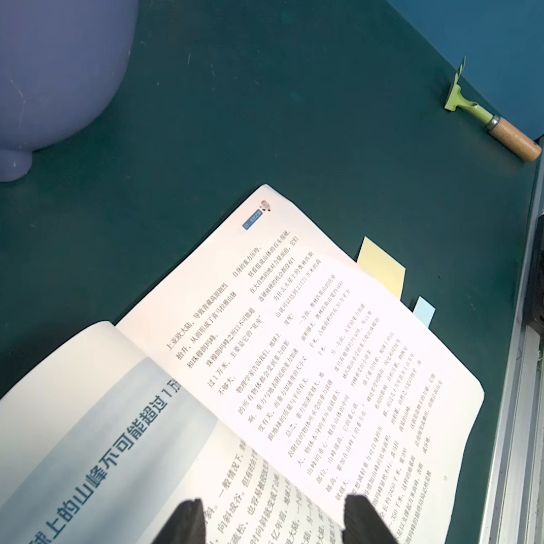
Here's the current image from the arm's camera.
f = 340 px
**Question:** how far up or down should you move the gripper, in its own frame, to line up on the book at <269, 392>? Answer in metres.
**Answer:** down 0.063 m

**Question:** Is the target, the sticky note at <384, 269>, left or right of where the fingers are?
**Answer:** right

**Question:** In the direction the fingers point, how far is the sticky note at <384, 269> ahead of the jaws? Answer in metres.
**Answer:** about 0.217 m

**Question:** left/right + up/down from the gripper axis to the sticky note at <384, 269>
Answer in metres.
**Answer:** right 0.096 m, down 0.032 m

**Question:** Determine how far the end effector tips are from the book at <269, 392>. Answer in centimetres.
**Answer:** about 12.3 cm

